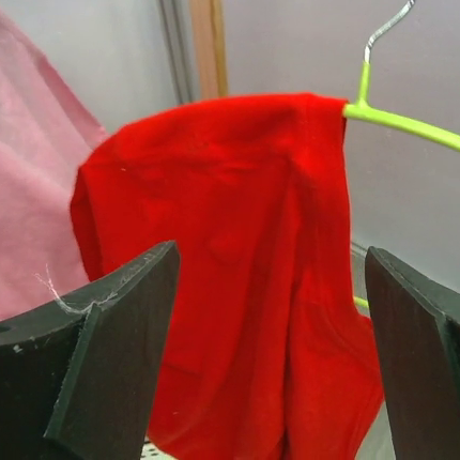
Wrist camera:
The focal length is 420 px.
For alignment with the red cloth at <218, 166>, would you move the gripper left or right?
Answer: Left
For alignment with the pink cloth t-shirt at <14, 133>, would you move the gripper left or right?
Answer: Left
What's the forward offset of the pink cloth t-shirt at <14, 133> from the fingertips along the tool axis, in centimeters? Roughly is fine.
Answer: Around 20 cm
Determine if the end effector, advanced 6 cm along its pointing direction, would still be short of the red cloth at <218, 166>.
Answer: Yes
